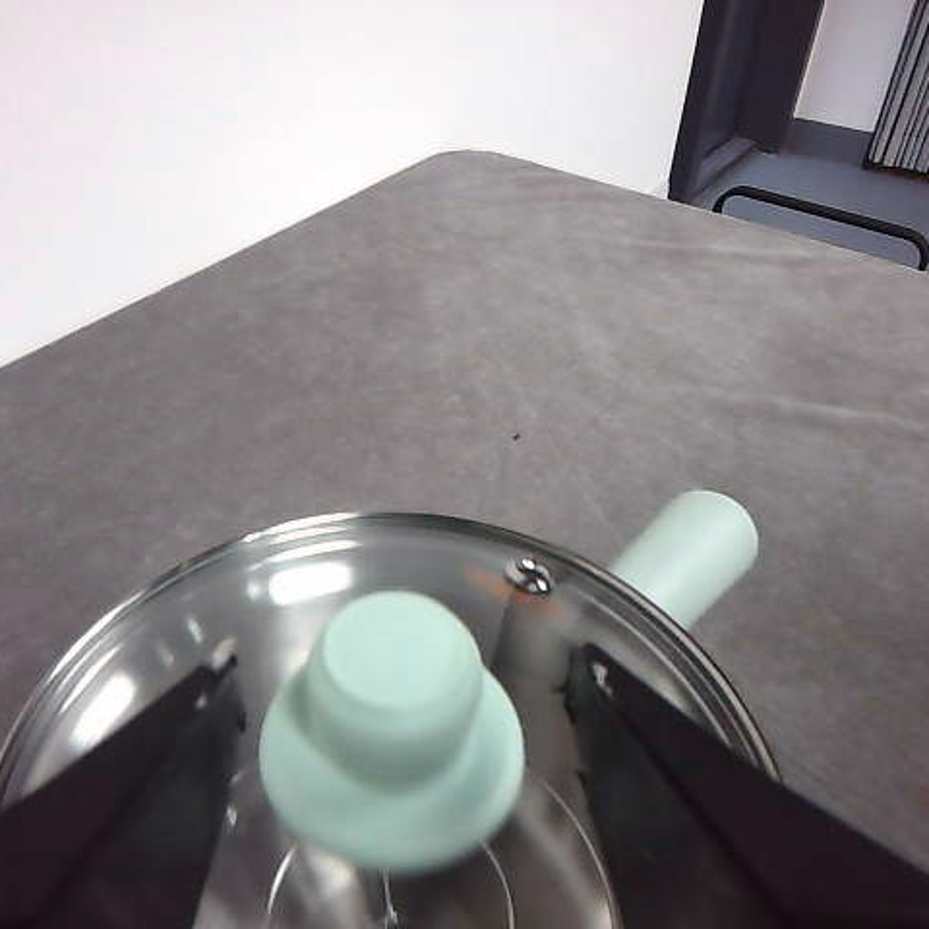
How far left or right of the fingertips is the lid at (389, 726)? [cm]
0.4 cm left

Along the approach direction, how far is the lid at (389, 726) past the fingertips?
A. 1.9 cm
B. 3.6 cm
A.

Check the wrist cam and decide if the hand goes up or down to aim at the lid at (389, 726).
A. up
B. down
B.

